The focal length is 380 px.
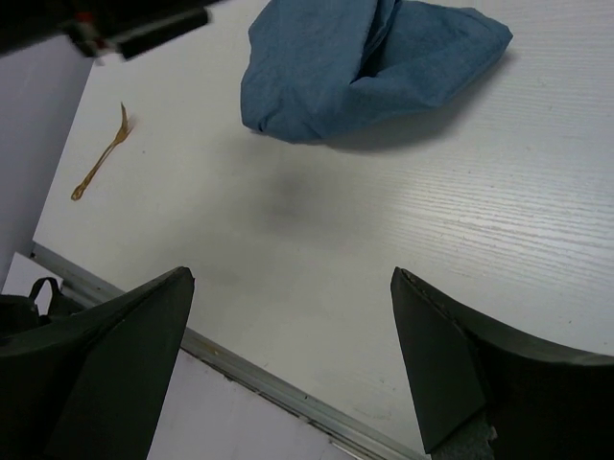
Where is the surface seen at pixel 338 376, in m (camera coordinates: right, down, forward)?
(0.030, 0.135, 0.361)

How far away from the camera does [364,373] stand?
34.8cm

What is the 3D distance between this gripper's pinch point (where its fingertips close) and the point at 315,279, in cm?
24.4

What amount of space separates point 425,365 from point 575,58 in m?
0.331

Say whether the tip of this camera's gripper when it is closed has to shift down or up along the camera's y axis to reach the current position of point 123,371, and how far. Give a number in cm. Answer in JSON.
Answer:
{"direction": "down", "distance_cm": 1.8}

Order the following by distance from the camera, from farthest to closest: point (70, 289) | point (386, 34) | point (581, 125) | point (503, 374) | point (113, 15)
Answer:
point (70, 289)
point (386, 34)
point (581, 125)
point (113, 15)
point (503, 374)

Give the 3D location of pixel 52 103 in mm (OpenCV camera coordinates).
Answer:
(-497, -259, 724)

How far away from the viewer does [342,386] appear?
0.356m

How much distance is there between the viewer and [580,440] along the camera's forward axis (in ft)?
0.174

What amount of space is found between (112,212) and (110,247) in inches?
2.29

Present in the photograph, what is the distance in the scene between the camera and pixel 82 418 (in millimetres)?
78

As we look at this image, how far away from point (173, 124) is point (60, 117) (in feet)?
1.146

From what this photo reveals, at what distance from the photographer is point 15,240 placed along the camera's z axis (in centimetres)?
72.2

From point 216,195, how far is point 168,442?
0.305 metres

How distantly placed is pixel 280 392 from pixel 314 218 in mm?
186

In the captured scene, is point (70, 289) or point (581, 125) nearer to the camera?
point (581, 125)

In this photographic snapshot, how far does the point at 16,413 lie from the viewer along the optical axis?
0.200 ft

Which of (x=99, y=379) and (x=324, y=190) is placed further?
(x=324, y=190)

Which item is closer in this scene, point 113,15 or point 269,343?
point 113,15

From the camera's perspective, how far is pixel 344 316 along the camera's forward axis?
0.368 m

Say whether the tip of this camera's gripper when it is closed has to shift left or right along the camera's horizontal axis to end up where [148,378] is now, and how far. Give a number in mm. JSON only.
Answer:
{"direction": "left", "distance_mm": 40}

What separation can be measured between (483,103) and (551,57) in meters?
0.062

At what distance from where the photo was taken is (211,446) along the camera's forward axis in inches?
16.23

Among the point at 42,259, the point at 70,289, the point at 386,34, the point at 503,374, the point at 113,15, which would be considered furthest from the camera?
the point at 42,259

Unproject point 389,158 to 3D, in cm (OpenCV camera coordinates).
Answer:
(8.2, -7.7, 37.5)

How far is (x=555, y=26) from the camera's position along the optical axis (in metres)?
0.322

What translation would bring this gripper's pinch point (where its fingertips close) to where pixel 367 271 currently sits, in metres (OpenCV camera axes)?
(0.065, 0.018, 0.214)
